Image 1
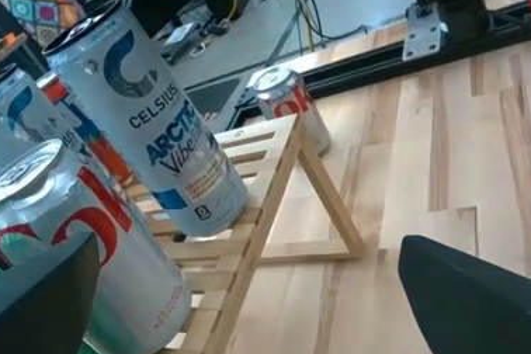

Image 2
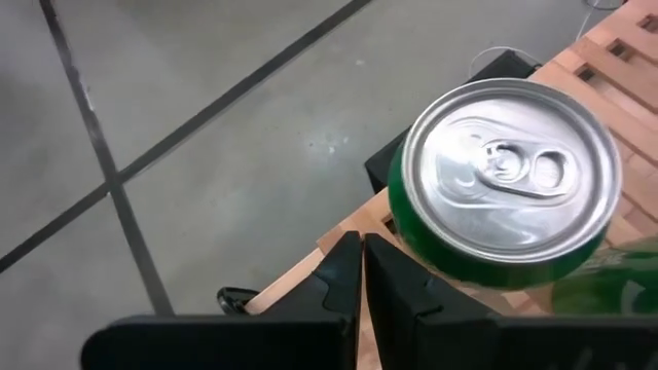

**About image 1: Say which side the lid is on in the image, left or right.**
Left

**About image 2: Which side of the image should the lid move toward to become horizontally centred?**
Left

